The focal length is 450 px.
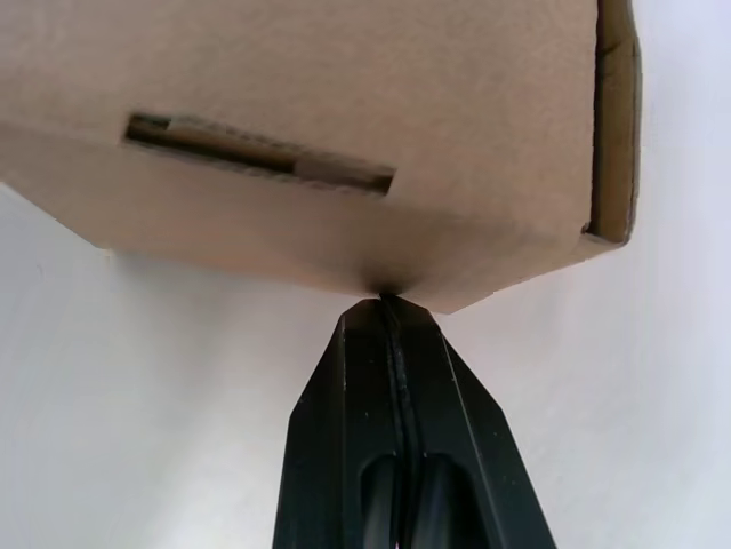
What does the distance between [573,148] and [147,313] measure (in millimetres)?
94

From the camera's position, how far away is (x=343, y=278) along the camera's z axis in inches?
3.61

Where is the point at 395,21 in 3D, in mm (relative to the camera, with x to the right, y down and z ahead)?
(5, -32, 57)

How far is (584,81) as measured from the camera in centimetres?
6.7

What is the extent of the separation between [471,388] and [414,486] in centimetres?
1.5

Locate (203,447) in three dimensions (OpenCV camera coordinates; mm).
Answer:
(-35, 40, 103)

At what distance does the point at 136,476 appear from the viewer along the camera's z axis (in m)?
0.102

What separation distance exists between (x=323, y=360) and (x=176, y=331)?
5.3cm

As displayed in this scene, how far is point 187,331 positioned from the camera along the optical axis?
0.106 meters

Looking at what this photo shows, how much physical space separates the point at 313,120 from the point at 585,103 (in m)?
0.041

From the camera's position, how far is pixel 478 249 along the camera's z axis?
6.7 centimetres

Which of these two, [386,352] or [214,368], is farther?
[214,368]

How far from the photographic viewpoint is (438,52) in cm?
5.8

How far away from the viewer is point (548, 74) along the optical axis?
0.208 feet

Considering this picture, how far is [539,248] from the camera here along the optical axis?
65 mm

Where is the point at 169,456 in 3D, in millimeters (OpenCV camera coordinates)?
(-43, 42, 103)

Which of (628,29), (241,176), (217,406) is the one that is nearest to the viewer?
(241,176)

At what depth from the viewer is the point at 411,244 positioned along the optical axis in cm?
6.7

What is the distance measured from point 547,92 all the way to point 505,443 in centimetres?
4.8

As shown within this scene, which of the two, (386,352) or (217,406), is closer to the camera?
(386,352)

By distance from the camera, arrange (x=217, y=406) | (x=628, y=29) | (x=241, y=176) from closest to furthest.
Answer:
(x=241, y=176)
(x=628, y=29)
(x=217, y=406)

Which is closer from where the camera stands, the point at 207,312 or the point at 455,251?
the point at 455,251
